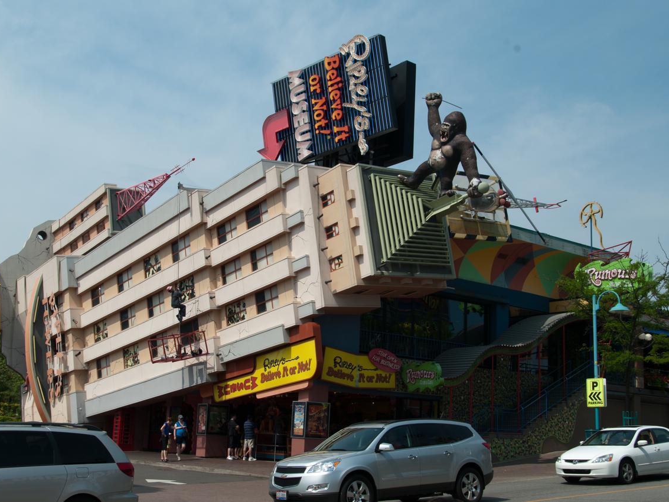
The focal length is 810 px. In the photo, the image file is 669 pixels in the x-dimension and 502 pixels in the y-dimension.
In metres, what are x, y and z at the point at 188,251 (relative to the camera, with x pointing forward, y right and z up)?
(34.71, -6.26, -0.01)

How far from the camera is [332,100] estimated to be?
35562 millimetres

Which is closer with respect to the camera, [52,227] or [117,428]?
[117,428]

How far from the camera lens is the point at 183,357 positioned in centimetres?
3296

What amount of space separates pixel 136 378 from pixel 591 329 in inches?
825

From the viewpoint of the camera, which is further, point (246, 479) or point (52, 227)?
point (52, 227)

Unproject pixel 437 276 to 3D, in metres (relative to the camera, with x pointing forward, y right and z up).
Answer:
(28.10, 3.55, -0.89)

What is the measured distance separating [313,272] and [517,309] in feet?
42.6

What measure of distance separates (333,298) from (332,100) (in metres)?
11.1

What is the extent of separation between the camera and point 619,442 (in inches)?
837

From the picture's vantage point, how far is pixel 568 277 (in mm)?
37488

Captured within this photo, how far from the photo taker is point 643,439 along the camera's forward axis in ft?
69.9

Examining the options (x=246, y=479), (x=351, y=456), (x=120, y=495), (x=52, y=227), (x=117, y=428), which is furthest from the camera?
(x=52, y=227)

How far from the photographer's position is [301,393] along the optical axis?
28.4 metres

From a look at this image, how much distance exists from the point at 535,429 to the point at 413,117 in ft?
45.5

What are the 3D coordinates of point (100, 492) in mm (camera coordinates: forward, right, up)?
(12408, -3583, -3695)

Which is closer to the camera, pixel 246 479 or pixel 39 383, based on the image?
pixel 246 479

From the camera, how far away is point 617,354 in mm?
31739

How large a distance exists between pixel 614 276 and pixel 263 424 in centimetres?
1524

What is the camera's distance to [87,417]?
4198 cm

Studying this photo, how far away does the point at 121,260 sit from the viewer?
129 ft

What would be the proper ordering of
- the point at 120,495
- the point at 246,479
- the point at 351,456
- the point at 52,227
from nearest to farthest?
1. the point at 120,495
2. the point at 351,456
3. the point at 246,479
4. the point at 52,227

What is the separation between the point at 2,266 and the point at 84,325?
54.2ft
